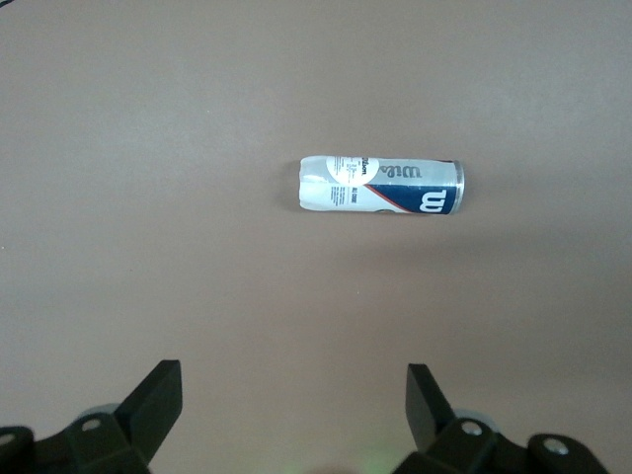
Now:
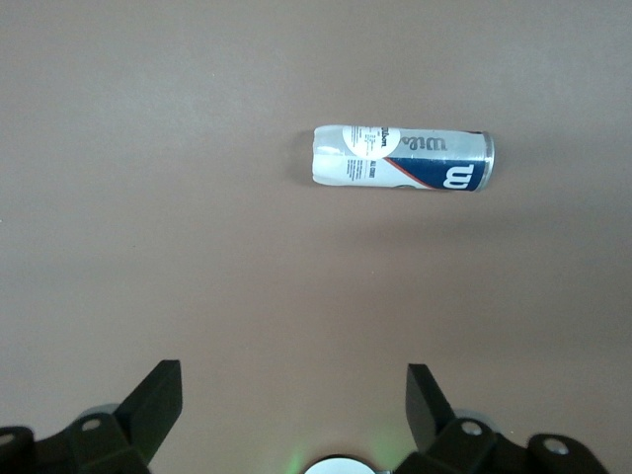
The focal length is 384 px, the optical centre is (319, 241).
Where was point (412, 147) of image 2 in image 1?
[389, 175]
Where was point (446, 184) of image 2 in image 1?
[422, 208]
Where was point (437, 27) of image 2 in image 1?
[410, 68]
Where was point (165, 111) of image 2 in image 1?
[163, 144]
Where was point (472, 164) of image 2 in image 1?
[445, 189]
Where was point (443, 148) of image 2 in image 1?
[418, 175]
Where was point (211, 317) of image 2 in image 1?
[204, 338]
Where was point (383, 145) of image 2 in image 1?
[363, 173]
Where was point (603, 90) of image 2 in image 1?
[560, 123]
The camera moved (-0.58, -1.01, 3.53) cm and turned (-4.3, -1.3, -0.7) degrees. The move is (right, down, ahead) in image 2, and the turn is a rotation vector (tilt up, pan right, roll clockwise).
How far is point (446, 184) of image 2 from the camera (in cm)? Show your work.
Same point in image 1: (422, 208)
Lens distortion: small
Corrected for the turn = (422, 208) rotated by (4.3, 1.3, 0.7) degrees = (433, 180)
Disparity in x = 433 - 446 = -13 px
Pixels from centre = 433 - 319 = 114 px
Depth = (focal length · move right - pixels from centre · move ahead) / disparity = (384 · (-0.58) - 114 · 3.53) / (-13) = (-222.72 - 402.42) / (-13) = -625.14 / (-13) = 48.1 cm
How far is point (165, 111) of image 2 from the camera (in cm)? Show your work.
Same point in image 1: (163, 144)
Lens distortion: small
Corrected for the turn = (163, 144) rotated by (4.3, 1.3, 0.7) degrees = (171, 112)
Disparity in x = 171 - 165 = 6 px, too small to triangulate
Depth ≈ 51.3 cm
